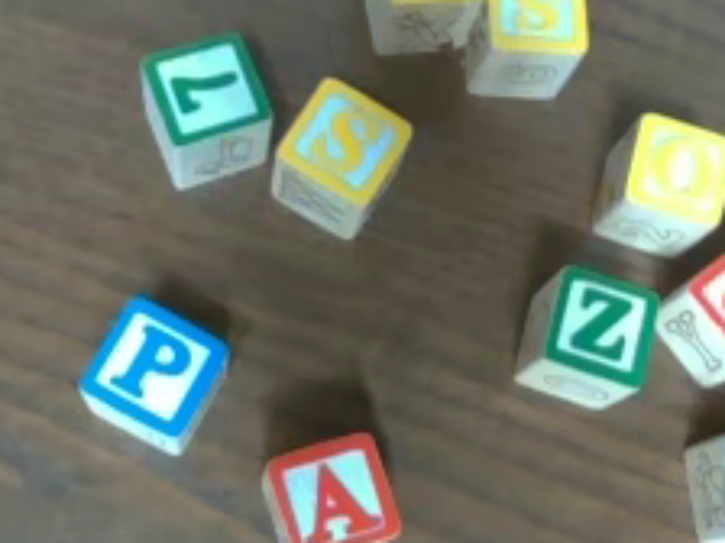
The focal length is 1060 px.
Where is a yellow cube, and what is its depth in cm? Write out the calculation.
Location: (661, 198)
Endpoints: (644, 251), (684, 124)
Size in the image = √((684 − 644)² + (251 − 124)²) = 133 px
Physical size ≈ 3.9 cm
Distance from the camera = focal length × physical size / size in the image = 1060 × 3.9 / 133 = 31.1 cm
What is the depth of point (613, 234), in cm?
32.9
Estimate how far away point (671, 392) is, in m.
0.327
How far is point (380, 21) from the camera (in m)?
0.325
